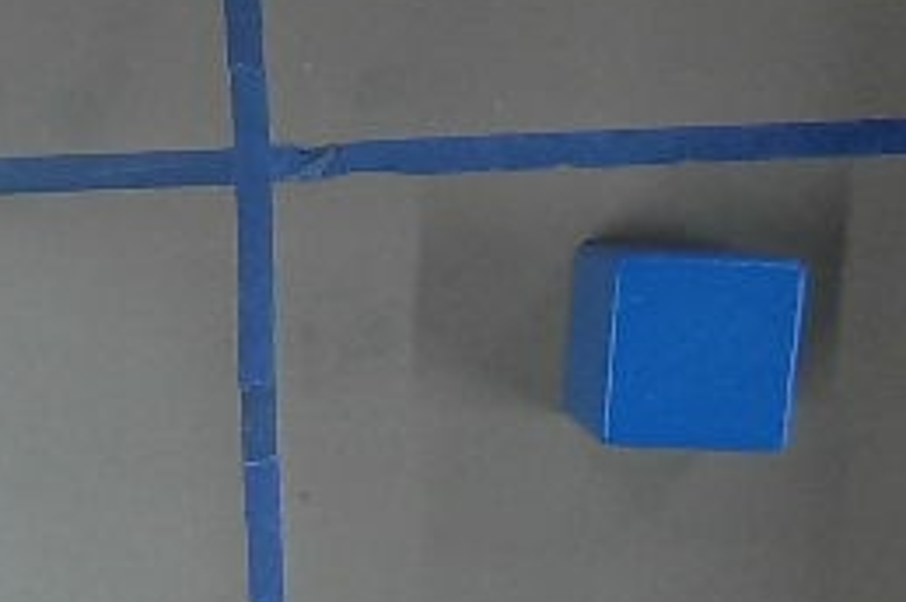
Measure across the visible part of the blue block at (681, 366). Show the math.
Actual size ≈ 5.0 cm
Endpoints: (674, 447), (692, 252)
Apparent size = √((692 - 674)² + (447 - 252)²) = 196 px
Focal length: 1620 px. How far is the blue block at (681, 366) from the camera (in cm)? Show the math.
Distance = focal length × actual size / apparent size = 1620 × 5.0 / 196 = 41.3 cm
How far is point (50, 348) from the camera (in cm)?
46.2
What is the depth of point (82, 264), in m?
0.457
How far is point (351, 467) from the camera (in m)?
0.470
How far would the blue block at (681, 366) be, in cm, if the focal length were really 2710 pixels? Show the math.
Distance = focal length × actual size / apparent size = 2710 × 5.0 / 196 = 69.1 cm
